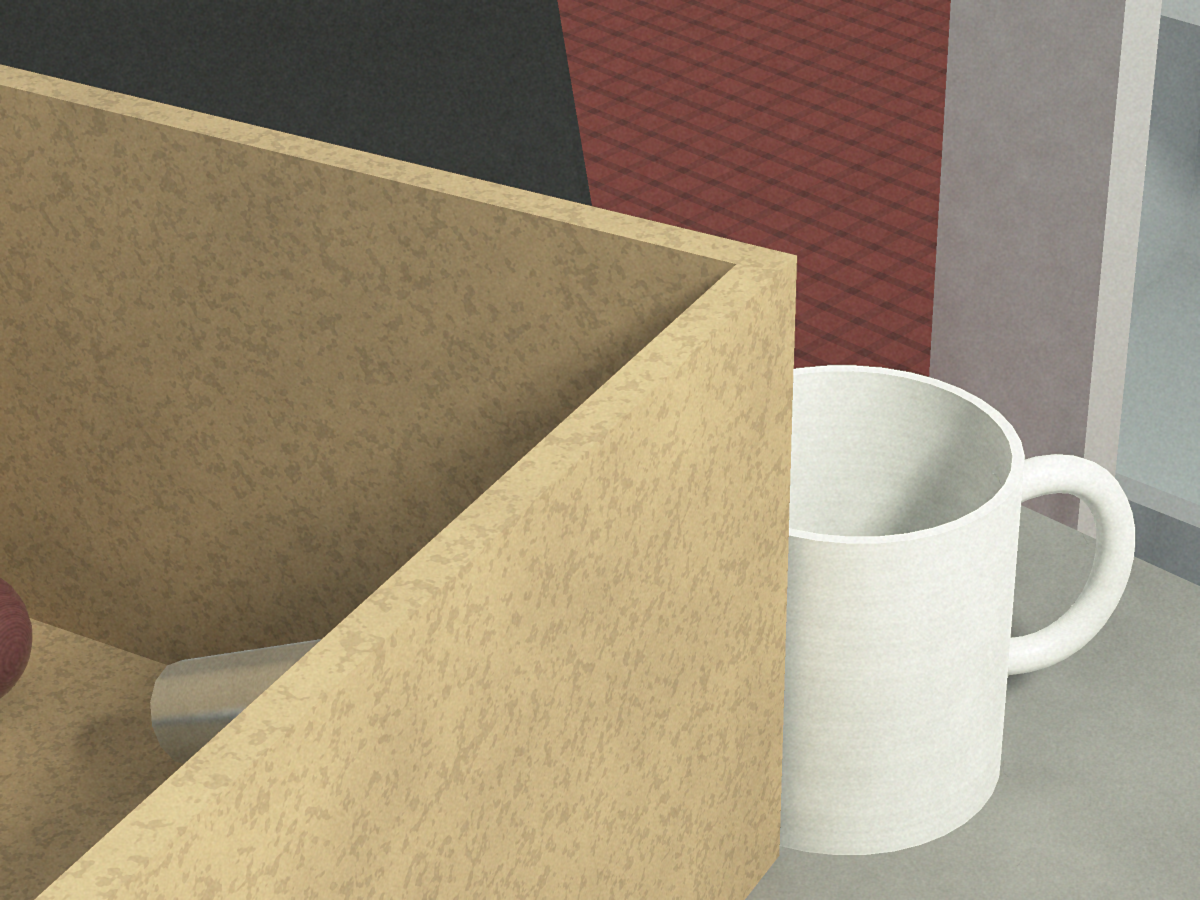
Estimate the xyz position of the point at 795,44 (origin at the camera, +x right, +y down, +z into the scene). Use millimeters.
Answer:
(198, -411, 2894)

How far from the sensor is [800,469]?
75.6 centimetres

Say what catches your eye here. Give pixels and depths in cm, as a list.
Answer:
- mug [913, 603]: 68.3 cm

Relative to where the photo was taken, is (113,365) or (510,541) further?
(113,365)

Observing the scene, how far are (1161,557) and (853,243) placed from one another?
2.129 ft

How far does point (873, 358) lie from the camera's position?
2.34 meters

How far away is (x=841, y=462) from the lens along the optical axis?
29.77 inches

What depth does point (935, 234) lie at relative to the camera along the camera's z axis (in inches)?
99.56

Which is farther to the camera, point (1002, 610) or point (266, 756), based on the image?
point (1002, 610)

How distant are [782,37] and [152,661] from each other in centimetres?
219.6

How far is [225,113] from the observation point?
1.66 meters

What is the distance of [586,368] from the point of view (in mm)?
663

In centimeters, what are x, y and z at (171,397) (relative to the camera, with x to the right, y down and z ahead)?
(-11.1, -1.4, 73.7)

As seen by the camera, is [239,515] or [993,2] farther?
[993,2]

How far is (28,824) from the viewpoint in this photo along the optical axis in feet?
2.39

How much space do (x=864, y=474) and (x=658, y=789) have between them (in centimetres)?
15.0

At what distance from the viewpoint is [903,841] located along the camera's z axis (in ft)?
2.37

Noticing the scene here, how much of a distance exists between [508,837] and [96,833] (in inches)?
7.41
